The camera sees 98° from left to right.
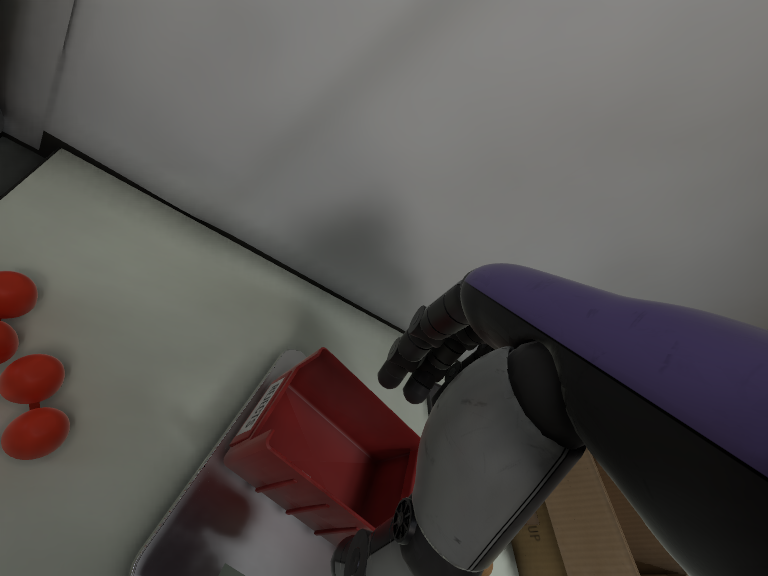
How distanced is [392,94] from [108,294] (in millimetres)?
292

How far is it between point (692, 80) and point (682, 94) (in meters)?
0.011

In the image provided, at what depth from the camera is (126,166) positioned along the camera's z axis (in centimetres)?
32.4

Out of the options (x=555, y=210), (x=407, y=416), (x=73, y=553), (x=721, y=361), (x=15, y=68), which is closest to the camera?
(x=721, y=361)

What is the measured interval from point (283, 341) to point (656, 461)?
35.9cm

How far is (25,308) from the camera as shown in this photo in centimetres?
23.2

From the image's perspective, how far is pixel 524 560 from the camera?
0.498m

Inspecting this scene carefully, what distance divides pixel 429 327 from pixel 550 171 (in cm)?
21.5

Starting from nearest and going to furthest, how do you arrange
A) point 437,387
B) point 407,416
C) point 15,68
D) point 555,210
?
point 15,68 → point 555,210 → point 407,416 → point 437,387

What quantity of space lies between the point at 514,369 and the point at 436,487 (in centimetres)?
5.5

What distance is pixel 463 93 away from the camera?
0.281 meters

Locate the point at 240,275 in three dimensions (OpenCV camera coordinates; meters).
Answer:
(-0.166, -0.014, 0.386)

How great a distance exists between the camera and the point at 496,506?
117 mm

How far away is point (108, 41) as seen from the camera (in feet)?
0.814

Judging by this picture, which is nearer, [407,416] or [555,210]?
[555,210]

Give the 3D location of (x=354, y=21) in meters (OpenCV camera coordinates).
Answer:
(-0.021, -0.186, 0.233)

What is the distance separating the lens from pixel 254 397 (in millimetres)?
312

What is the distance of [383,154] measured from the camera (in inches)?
12.65

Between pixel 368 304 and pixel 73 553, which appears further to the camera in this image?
pixel 368 304

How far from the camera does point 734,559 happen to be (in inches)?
2.56

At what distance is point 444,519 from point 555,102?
0.320 meters

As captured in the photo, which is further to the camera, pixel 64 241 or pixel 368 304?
pixel 368 304

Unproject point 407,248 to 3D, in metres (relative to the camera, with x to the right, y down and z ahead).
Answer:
(0.029, -0.049, 0.417)
